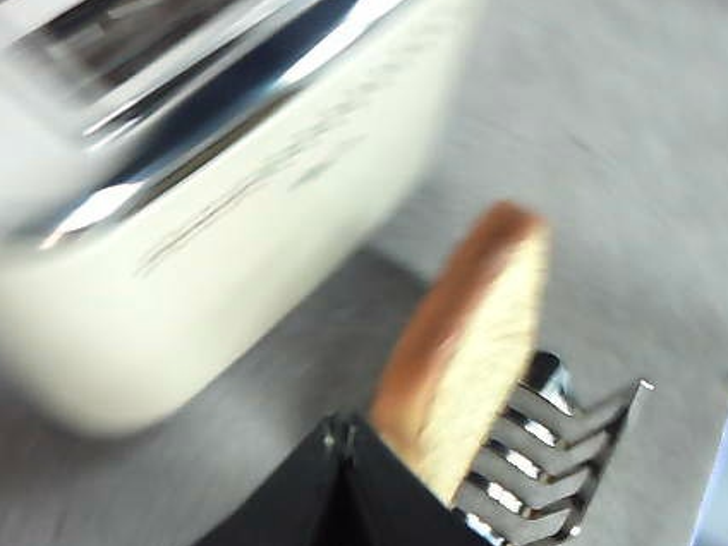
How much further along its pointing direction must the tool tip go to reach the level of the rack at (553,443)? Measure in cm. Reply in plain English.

The axial distance from the jaws to the rack at (553,443) is 22.4 centimetres.

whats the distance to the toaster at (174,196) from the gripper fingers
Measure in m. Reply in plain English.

Straight-line range from the fingertips to the toaster at (174,196): 0.137 metres.

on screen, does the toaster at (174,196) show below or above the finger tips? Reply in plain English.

In the shot, the toaster at (174,196) is above the finger tips.

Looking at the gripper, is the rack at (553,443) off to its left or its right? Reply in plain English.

For alignment with the rack at (553,443), the direction of travel is right.

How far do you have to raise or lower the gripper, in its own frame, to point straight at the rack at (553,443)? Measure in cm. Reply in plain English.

The up/down offset of the rack at (553,443) from the tool axis, in the gripper's own frame, is 13.6 centimetres down.

